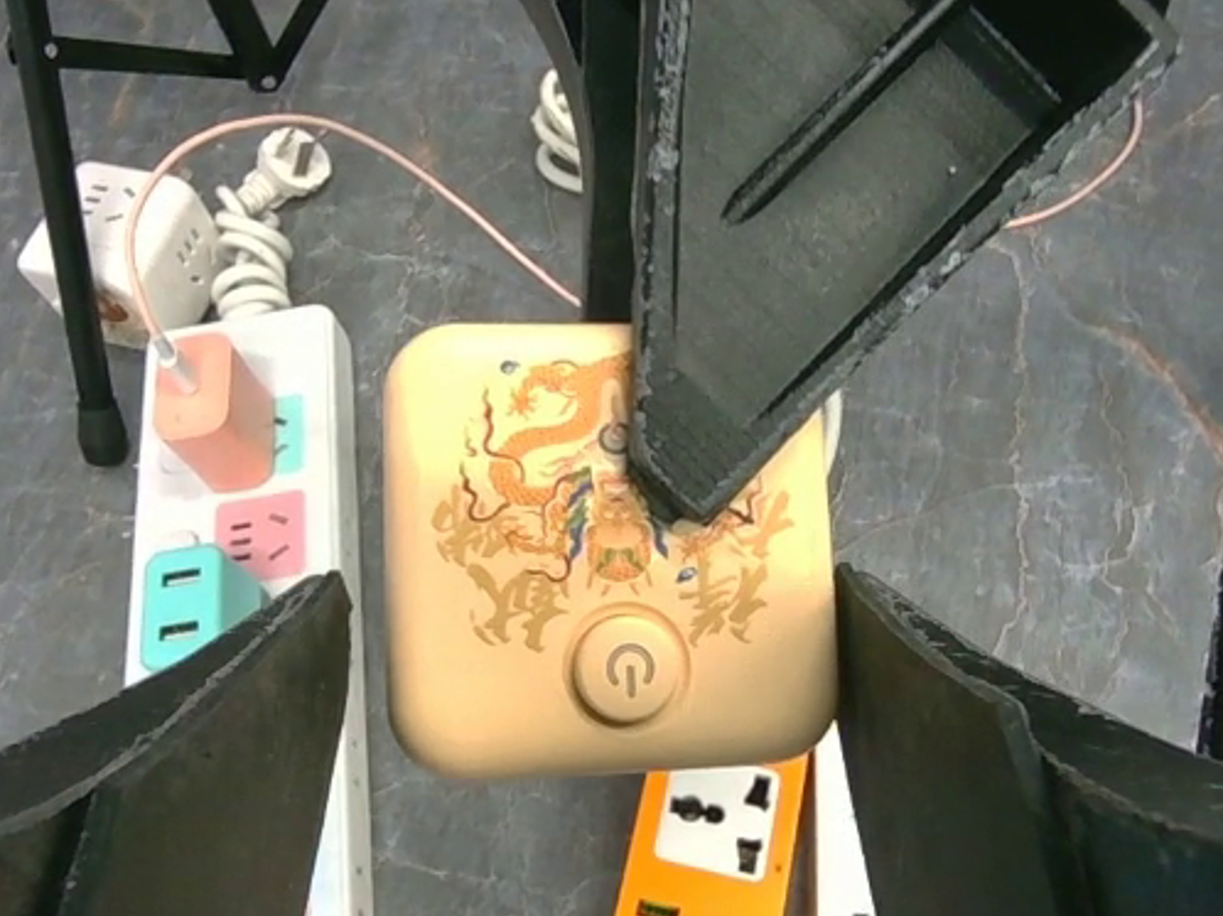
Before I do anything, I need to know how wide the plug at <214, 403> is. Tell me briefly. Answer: Roughly 4.4 cm.
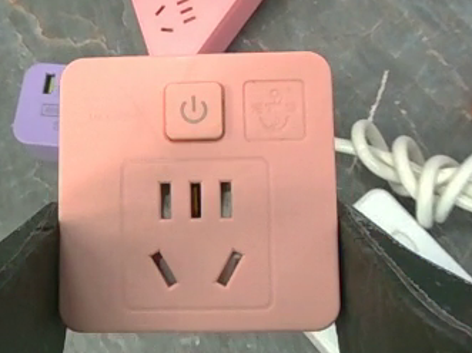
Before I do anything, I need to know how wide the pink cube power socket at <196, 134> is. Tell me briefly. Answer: Roughly 5.7 cm.
